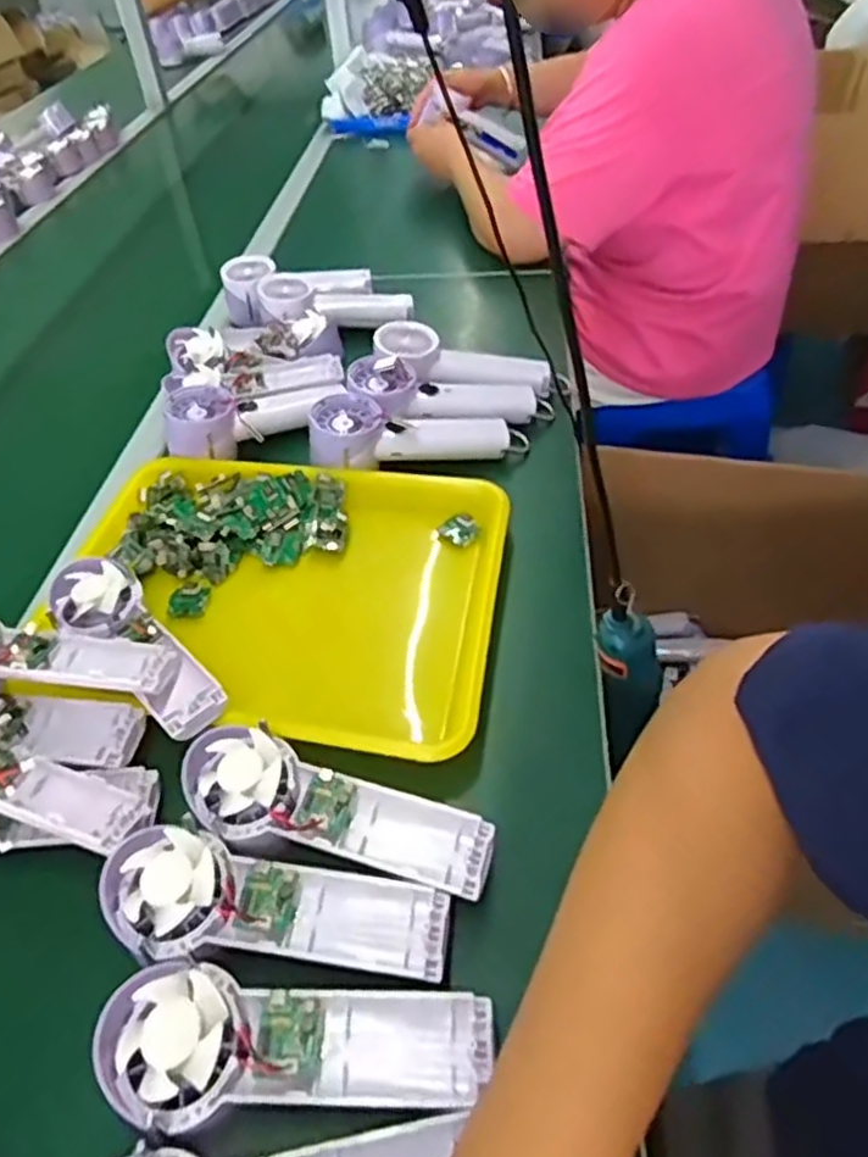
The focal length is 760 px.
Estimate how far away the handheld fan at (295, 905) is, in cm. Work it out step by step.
Opposite edges: (99, 887), (449, 918)
True span ≈ 18.3 cm
Span in the image = √((449 - 99)² + (918 - 887)²) = 351 px
Depth = focal length · true span / span in the image = 760 · 18.3 / 351 = 39.6 cm
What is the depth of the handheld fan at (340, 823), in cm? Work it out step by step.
Opposite edges: (181, 768), (494, 848)
True span ≈ 18.2 cm
Span in the image = √((494 - 181)² + (848 - 768)²) = 323 px
Depth = focal length · true span / span in the image = 760 · 18.2 / 323 = 42.8 cm
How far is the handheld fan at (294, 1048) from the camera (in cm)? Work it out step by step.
Opposite edges: (92, 1048), (495, 1048)
True span ≈ 18.6 cm
Span in the image = 495 - 92 = 403 px
Depth = focal length · true span / span in the image = 760 · 18.6 / 403 = 35.1 cm
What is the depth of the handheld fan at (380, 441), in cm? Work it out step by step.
Opposite edges: (308, 432), (515, 433)
True span ≈ 18.7 cm
Span in the image = √((515 - 308)² + (433 - 432)²) = 207 px
Depth = focal length · true span / span in the image = 760 · 18.7 / 207 = 68.7 cm
